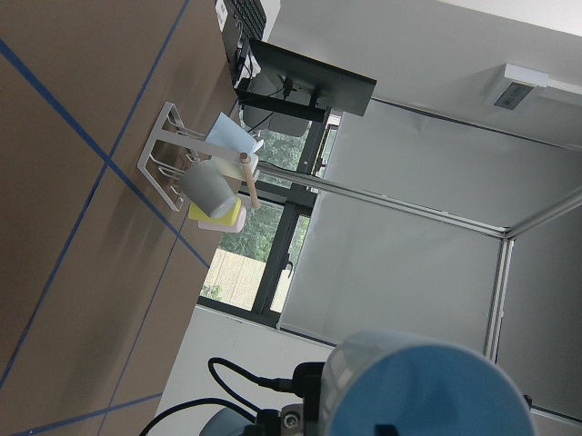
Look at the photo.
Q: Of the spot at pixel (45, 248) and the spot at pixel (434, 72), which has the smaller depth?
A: spot at pixel (45, 248)
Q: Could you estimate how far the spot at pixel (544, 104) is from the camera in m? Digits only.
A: 2.58
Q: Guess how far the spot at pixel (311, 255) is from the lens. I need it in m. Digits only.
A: 2.74
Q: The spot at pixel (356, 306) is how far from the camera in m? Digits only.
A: 2.67
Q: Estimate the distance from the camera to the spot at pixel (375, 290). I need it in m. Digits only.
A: 2.69
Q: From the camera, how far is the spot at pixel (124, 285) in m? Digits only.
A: 0.79
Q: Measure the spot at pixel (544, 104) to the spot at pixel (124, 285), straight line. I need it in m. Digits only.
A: 2.72
